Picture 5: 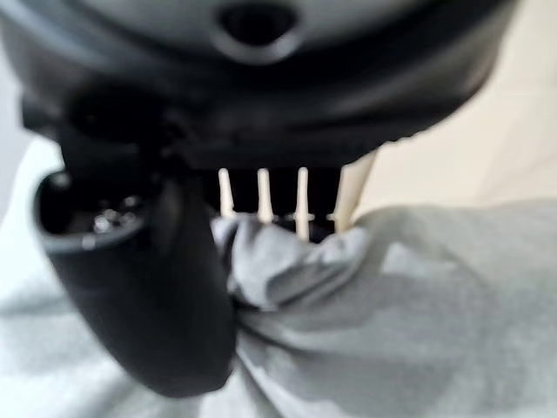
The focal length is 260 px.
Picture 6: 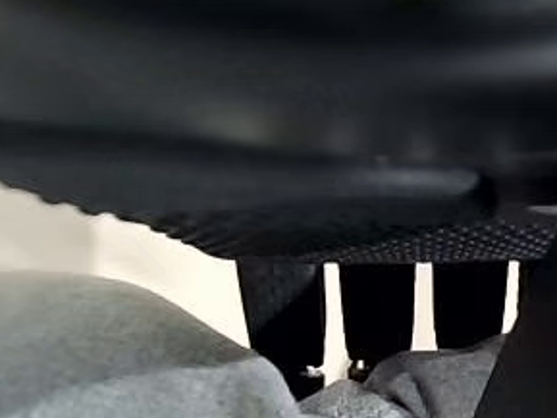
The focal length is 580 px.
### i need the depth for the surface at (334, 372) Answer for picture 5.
0.12 metres.

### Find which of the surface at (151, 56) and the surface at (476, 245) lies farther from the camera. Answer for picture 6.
The surface at (476, 245).

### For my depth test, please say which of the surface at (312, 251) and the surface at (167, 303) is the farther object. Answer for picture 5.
The surface at (312, 251).

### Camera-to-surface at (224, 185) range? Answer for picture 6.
0.07 metres.

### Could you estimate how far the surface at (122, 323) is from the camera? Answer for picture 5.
0.07 metres.

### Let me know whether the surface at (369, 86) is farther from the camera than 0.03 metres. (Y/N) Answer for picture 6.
Y.

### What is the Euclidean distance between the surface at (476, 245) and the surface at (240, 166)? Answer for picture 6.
0.04 metres.

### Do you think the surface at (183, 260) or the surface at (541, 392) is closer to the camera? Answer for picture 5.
The surface at (183, 260).

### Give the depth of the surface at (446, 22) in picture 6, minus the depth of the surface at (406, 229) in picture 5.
-0.07 metres.

